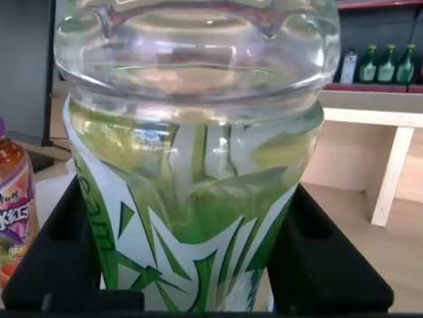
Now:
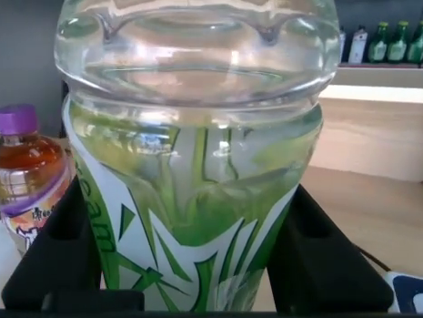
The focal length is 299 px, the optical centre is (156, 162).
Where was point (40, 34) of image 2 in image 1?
[29, 57]
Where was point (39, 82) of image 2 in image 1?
[28, 98]
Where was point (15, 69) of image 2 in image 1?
[9, 86]
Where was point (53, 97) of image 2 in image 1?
[38, 110]
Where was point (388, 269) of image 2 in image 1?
hidden
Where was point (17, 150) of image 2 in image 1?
out of view
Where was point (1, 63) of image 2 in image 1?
out of view
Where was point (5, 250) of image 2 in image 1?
out of view
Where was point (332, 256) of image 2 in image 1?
on the gripper
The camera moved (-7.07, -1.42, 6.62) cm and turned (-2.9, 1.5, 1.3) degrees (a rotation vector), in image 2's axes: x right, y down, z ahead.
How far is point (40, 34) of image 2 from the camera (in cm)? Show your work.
In image 1: (29, 57)
Lens distortion: small
Without the rotation = (29, 57) rotated by (2.9, -1.5, -1.3) degrees = (14, 41)
Parallax in x = 14 - 40 = -26 px
Pixels from centre = 14 - 156 = -142 px
Depth = (focal length × move right - pixels from centre × move ahead) / parallax = (299 × (-7.07) - (-142) × 6.62) / (-26) = (-2113.93 - (-940.04)) / (-26) = -1173.89 / (-26) = 45.1 cm
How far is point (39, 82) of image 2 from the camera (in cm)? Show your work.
In image 1: (28, 98)
Lens distortion: small
Without the rotation = (28, 98) rotated by (2.9, -1.5, -1.3) degrees = (15, 84)
Parallax in x = 15 - 39 = -24 px
Pixels from centre = 15 - 156 = -141 px
Depth = (focal length × move right - pixels from centre × move ahead) / parallax = (299 × (-7.07) - (-141) × 6.62) / (-24) = (-2113.93 - (-933.42)) / (-24) = -1180.51 / (-24) = 49.2 cm
